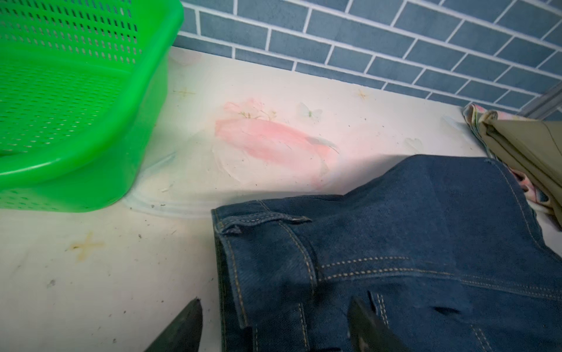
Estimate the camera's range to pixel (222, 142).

Approximately 24.7 centimeters

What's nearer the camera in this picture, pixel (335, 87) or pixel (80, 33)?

Pixel (80, 33)

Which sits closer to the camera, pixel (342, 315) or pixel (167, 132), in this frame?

Pixel (342, 315)

